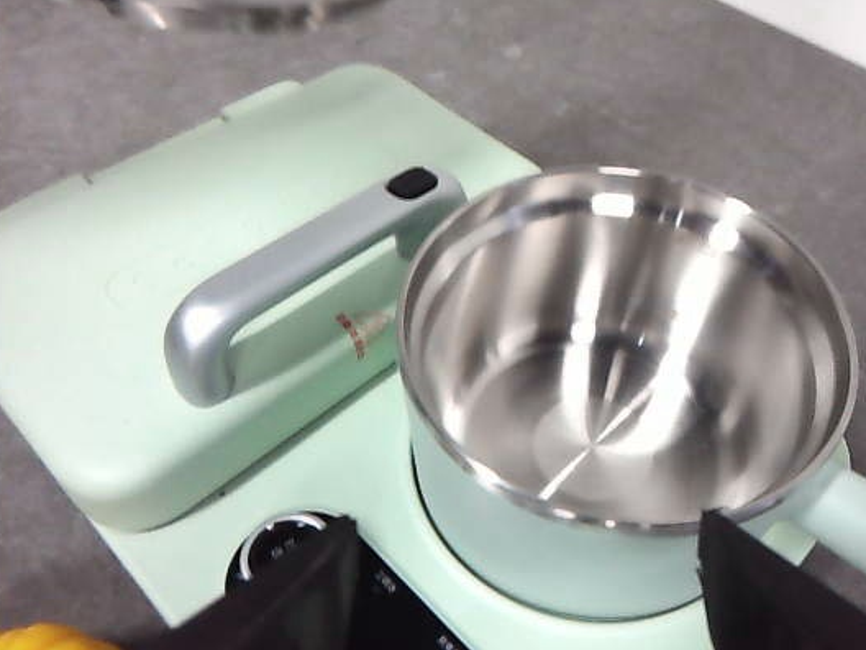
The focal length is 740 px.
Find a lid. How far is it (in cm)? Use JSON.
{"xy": [99, 255], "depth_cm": 32.3}
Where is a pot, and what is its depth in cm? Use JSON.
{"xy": [628, 358], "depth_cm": 32.4}
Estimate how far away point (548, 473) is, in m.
0.309
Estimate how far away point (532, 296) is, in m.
0.317
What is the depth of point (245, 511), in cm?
29.3
